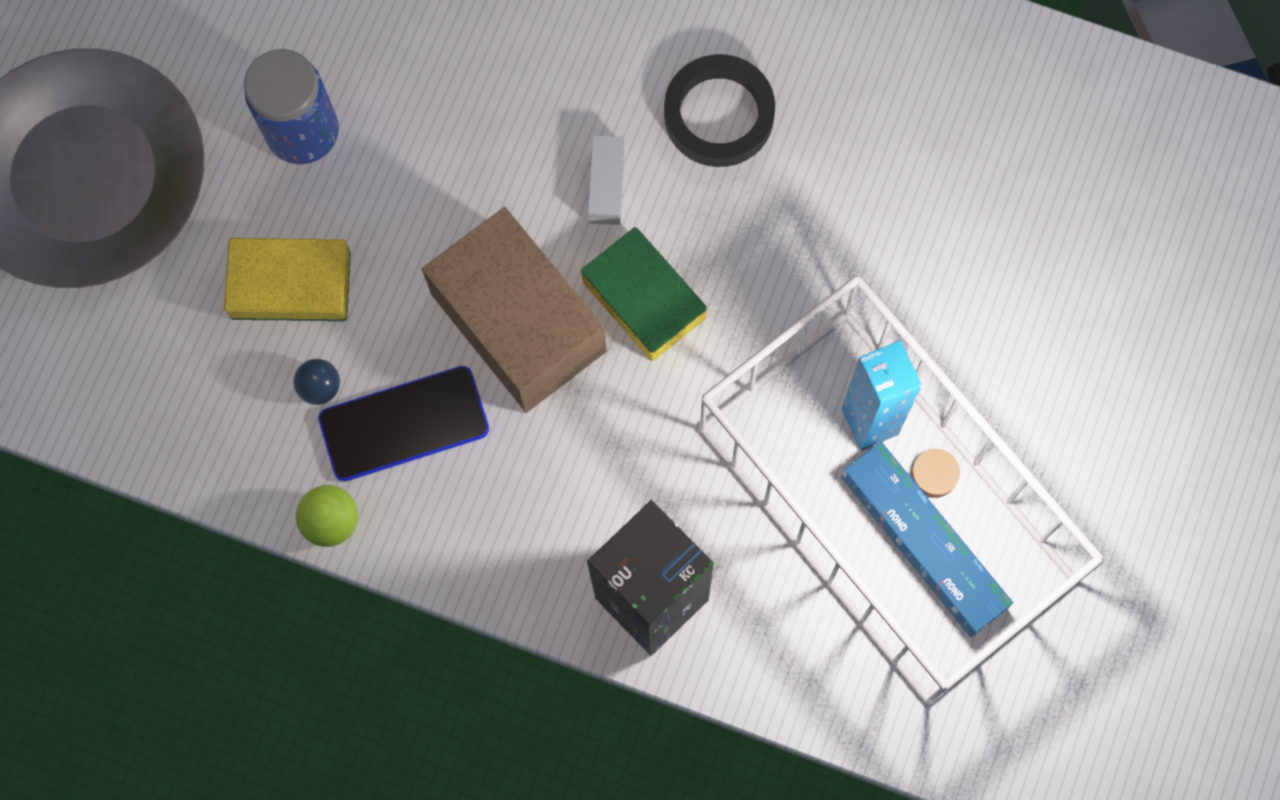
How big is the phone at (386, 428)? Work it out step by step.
Real span ≈ 14.9 cm
Endpoints: (326, 447), (480, 399)
Span in pixels = √((480 − 326)² + (447 − 399)²) = 161 px
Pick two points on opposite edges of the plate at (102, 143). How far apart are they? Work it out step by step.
Real span ≈ 23.6 cm
Endpoints: (102, 49), (102, 283)
Span in pixels = 283 − 49 = 234 px
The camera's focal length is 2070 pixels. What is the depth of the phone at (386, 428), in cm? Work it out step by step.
Distance from the camera = focal length × real span / span in pixels = 2070 × 14.9 / 161 = 191.6 cm
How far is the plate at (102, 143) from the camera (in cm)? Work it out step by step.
Distance from the camera = focal length × real span / span in pixels = 2070 × 23.6 / 234 = 208.8 cm
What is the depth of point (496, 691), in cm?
251.9
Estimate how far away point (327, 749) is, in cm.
250.5
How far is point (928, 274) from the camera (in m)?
1.964
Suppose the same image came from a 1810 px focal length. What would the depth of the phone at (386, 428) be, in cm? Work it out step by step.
Distance from the camera = focal length × real span / span in pixels = 1810 × 14.9 / 161 = 167.5 cm
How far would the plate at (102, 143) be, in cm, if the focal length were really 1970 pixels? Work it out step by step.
Distance from the camera = focal length × real span / span in pixels = 1970 × 23.6 / 234 = 198.7 cm
